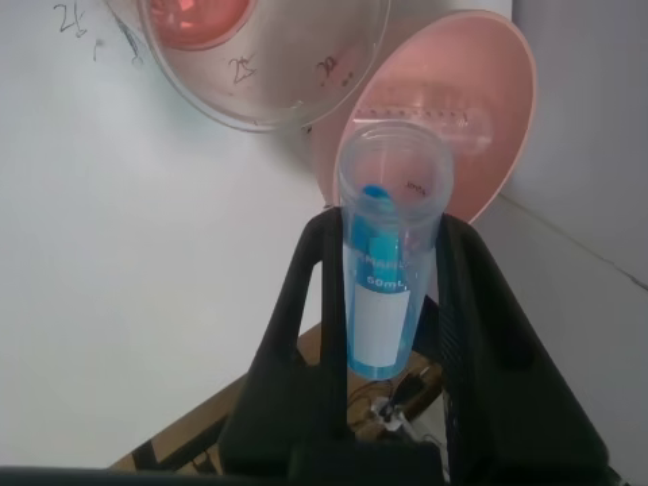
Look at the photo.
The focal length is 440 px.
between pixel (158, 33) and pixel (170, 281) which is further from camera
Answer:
pixel (170, 281)
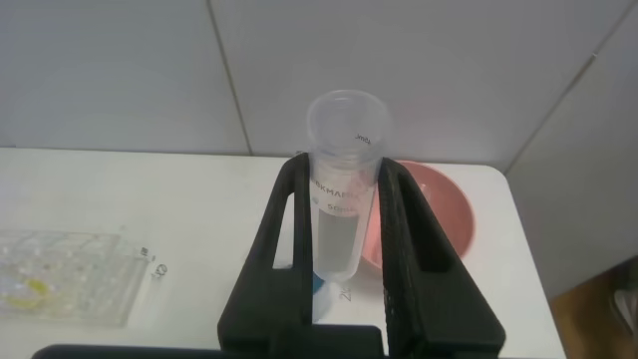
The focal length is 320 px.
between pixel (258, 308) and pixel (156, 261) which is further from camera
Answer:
pixel (156, 261)
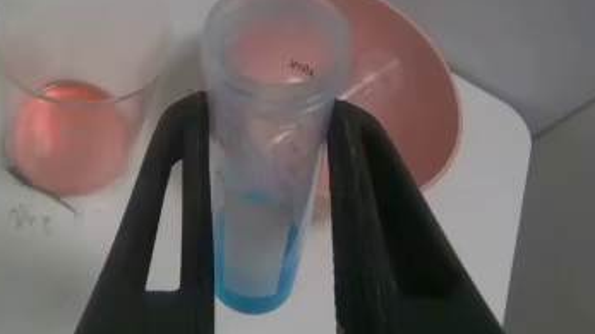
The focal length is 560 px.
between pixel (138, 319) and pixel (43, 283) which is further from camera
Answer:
pixel (43, 283)
